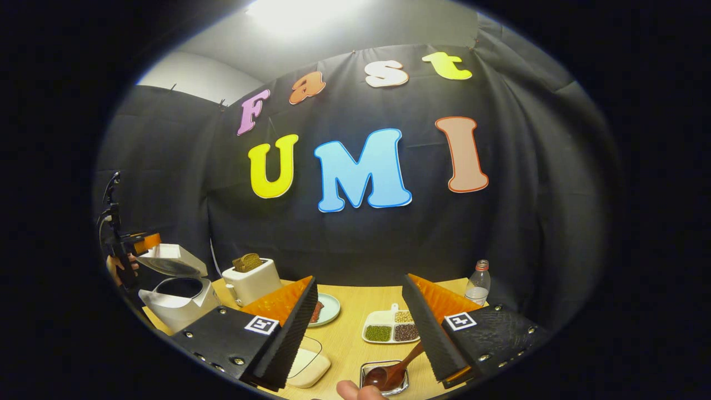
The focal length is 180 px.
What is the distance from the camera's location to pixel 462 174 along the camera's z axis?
1.611 feet

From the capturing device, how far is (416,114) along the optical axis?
1.750 feet

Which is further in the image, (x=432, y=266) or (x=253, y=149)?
(x=253, y=149)

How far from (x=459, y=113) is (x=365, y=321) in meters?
0.832

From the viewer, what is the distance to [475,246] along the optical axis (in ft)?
1.622

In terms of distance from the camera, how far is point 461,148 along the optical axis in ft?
1.591

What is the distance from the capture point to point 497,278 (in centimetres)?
45.2

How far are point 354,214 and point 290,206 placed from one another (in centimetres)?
27.6

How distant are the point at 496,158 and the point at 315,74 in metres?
0.934

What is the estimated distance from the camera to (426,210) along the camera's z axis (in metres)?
0.539

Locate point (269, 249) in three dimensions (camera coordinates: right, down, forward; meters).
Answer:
(-0.406, 0.241, 0.738)

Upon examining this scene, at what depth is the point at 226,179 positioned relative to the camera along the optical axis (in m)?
0.810

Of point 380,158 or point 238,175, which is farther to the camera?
point 238,175

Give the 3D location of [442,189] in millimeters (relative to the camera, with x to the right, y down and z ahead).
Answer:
(276, -51, 519)

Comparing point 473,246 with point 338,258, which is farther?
point 338,258

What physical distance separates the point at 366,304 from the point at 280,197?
0.580 m

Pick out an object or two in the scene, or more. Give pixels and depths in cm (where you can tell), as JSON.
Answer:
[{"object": "small plate", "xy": [329, 308], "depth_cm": 48.6}, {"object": "water bottle", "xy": [477, 286]}, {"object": "white toaster", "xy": [253, 280], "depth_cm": 46.9}, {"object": "rice cooker", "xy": [175, 305]}, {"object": "clear-lidded rice box", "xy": [308, 366]}, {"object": "wooden table", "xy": [355, 344]}]

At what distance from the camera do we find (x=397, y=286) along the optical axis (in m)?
0.582
